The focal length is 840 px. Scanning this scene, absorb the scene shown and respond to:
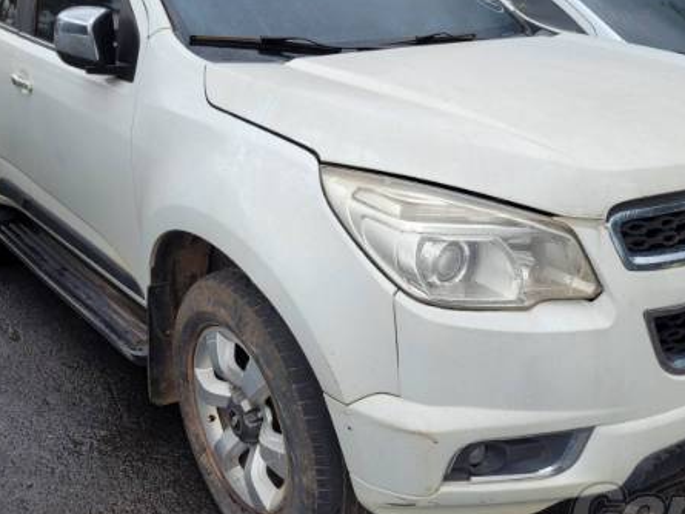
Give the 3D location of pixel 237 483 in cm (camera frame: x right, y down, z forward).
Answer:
(-31, 67, 254)

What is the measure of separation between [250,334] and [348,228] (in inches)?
17.5

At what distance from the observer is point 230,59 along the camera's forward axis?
2.53 metres

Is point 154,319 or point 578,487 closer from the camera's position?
point 578,487

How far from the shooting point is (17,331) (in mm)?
4106

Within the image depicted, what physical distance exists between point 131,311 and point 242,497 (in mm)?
1023

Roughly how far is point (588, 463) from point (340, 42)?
1590 mm

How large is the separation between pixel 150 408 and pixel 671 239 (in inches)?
86.8

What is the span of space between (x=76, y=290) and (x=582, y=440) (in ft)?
7.33

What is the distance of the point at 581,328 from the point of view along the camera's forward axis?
5.91ft

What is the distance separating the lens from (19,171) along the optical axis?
379 cm

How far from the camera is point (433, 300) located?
1814 mm

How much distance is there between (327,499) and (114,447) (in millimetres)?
1281

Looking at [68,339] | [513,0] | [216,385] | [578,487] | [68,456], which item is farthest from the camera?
[513,0]

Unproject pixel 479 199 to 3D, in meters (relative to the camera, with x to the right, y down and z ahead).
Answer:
(0.30, -0.13, 1.85)

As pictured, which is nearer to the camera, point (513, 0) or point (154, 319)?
point (154, 319)

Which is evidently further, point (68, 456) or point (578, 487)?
point (68, 456)

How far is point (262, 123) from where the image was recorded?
2178 millimetres

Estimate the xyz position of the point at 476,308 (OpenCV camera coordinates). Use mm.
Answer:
(291, 112, 1819)

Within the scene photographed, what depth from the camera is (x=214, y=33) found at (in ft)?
8.71

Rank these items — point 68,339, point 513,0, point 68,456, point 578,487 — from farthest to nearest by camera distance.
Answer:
1. point 513,0
2. point 68,339
3. point 68,456
4. point 578,487

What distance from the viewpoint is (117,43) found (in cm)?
278

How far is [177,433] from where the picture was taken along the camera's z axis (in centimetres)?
319
